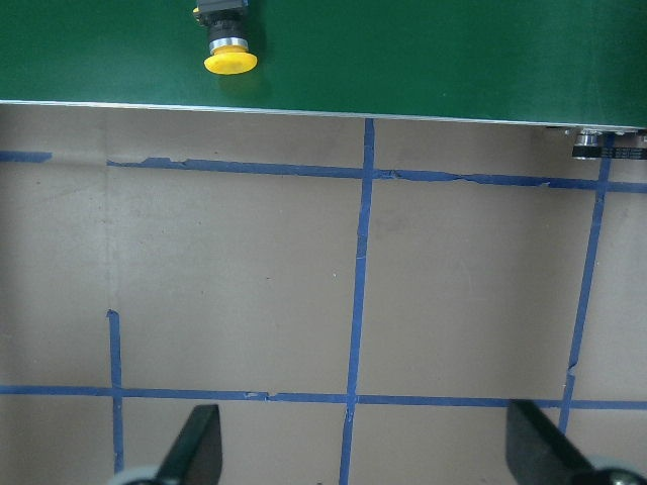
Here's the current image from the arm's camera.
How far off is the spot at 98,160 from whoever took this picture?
roughly 0.445 m
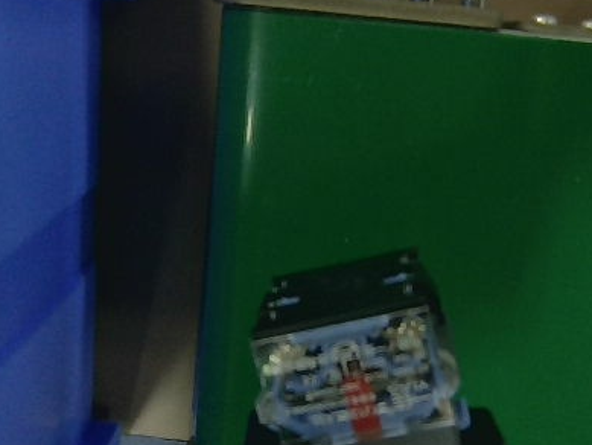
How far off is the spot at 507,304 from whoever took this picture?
roughly 0.219 m
